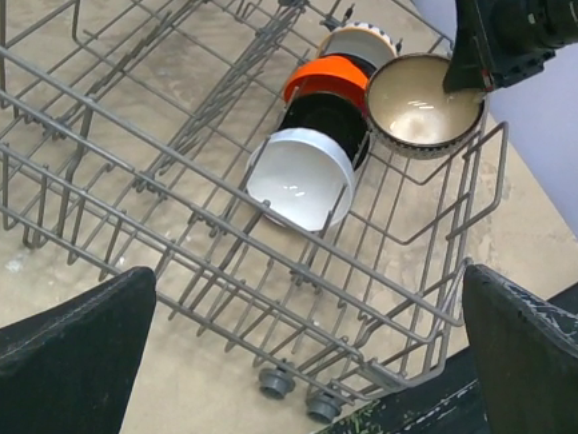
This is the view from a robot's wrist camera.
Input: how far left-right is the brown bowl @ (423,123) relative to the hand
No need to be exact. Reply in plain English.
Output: Roughly 98 mm to the right for the brown bowl @ (423,123).
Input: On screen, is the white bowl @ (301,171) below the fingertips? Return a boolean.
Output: False.
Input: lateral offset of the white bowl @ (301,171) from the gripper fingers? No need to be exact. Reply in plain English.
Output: My estimate is 27 mm to the left.
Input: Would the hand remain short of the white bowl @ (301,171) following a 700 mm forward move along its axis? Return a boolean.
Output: false
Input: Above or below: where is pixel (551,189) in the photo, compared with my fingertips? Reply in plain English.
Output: Pixel (551,189) appears above the fingertips in the photo.
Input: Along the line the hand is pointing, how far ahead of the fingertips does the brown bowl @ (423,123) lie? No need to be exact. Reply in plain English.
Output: That'd be 317 mm.
